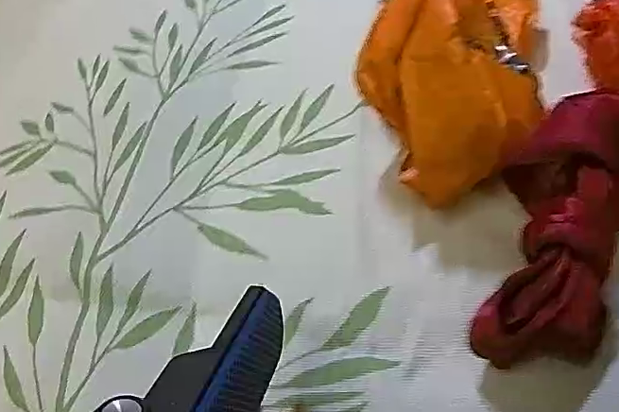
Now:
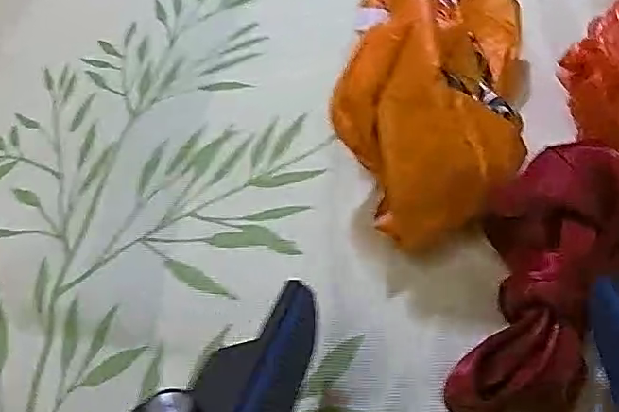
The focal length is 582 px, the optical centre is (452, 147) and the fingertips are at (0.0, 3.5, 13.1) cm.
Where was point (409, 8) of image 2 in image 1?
out of view
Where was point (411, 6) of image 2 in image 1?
out of view
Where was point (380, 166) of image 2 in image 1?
[403, 124]
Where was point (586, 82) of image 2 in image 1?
[600, 40]
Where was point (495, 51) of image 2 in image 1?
[513, 17]
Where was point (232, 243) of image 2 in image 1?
[263, 207]
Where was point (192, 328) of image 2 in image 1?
[223, 288]
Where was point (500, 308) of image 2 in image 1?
[522, 252]
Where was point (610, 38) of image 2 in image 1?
out of view
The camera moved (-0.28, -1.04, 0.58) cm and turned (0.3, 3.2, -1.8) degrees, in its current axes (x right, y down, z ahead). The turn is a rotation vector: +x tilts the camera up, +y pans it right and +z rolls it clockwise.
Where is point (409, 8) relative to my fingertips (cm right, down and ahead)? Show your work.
Match in image 1: out of view, so can't triangulate
Depth by eye: about 14.0 cm
Right of the camera = (x - centre x) * depth / focal length = (409 - 452) * 14.0 / 582 = -1.0 cm
Down from the camera = (y - centre y) * depth / focal length = (8 - 147) * 14.0 / 582 = -3.3 cm
From the fingertips = (right, down, depth) - fingertips = (-1.0, -3.3, 14.0) - (0.0, 3.5, 13.1) = (-1.0, -6.8, 0.9) cm
If I closed now, would that point be between the fingertips? no
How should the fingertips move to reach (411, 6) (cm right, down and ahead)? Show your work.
Match in image 1: out of view, so can't triangulate
Depth by eye: about 14.0 cm
Right of the camera = (x - centre x) * depth / focal length = (411 - 452) * 14.0 / 582 = -1.0 cm
Down from the camera = (y - centre y) * depth / focal length = (6 - 147) * 14.0 / 582 = -3.4 cm
From the fingertips = (right, down, depth) - fingertips = (-1.0, -3.4, 14.0) - (0.0, 3.5, 13.1) = (-1.0, -6.9, 0.9) cm
If I closed now, would that point be between the fingertips? no
